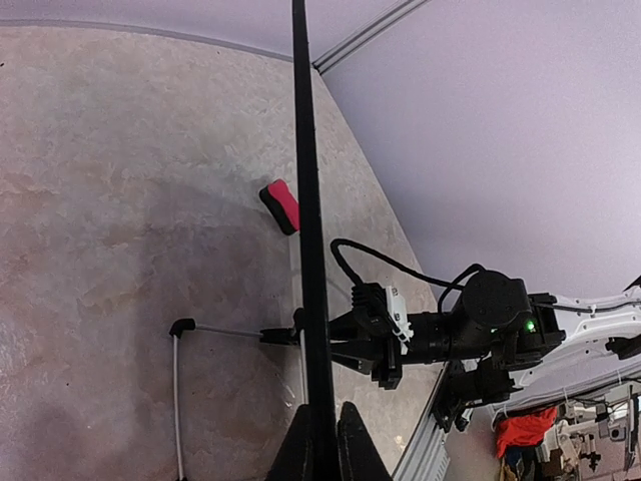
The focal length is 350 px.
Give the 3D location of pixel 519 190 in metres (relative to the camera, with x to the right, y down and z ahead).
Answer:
(0.425, -0.108, 0.675)

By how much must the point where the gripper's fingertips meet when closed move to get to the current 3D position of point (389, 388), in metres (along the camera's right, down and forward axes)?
(0.073, 0.111, 0.269)

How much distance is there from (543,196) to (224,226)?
0.64 meters

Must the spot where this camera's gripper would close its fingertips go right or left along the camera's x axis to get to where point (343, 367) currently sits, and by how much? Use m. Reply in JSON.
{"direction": "right", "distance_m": 0.027}

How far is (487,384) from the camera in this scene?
1.898 feet

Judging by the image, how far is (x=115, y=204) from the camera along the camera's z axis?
0.29 metres

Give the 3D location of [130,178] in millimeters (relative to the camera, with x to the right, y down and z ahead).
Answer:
(-185, -60, 306)

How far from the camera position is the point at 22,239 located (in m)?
0.21

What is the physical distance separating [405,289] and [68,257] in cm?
56.5

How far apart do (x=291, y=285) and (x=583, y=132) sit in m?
0.66

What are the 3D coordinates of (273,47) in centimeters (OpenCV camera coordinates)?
(-9.6, -39.0, 63.7)

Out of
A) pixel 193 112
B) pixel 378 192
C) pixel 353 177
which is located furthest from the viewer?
pixel 378 192

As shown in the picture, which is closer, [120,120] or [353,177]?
[120,120]

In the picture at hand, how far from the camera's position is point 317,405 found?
7.3cm

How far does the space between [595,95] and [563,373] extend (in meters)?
0.66

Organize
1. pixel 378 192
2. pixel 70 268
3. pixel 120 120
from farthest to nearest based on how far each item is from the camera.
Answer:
pixel 378 192
pixel 120 120
pixel 70 268

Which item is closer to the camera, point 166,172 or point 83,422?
point 83,422

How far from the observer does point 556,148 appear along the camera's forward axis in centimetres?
60.8

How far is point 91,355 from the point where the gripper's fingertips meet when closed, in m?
0.22

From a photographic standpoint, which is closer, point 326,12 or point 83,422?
point 83,422

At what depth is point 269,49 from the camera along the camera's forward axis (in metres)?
0.63

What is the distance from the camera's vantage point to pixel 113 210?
0.28 meters

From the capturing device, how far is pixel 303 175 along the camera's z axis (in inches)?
3.83

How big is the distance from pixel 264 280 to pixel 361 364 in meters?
0.14

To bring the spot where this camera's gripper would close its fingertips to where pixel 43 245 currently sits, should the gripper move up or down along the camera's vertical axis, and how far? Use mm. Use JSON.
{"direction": "up", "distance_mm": 48}

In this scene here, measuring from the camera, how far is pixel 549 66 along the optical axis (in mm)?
566

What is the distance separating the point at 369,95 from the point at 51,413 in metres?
0.83
